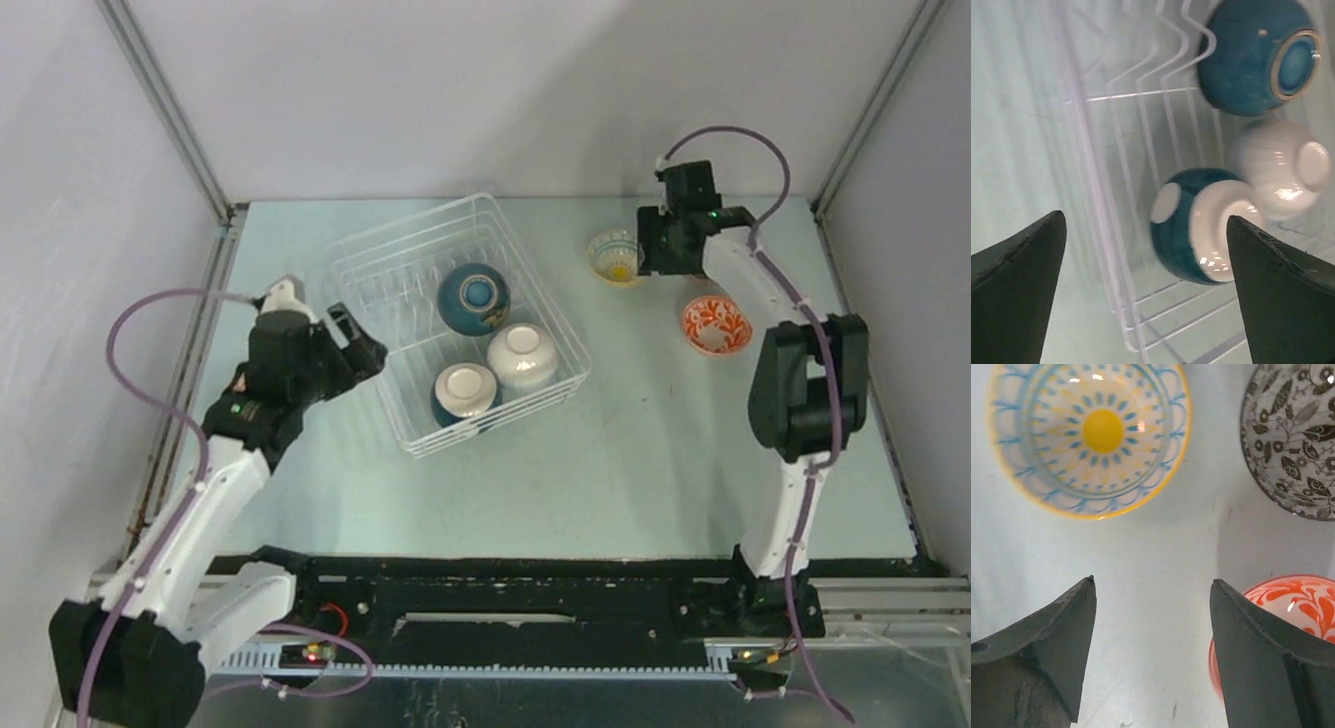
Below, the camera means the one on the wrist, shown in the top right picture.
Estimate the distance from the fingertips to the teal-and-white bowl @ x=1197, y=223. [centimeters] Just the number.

13.2

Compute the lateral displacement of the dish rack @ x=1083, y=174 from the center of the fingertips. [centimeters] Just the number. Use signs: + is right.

-6.0

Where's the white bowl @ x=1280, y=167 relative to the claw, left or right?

right

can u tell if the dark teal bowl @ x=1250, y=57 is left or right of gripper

right

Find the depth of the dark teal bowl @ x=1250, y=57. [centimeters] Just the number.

27.5

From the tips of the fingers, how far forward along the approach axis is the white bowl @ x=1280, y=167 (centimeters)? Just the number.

13.6

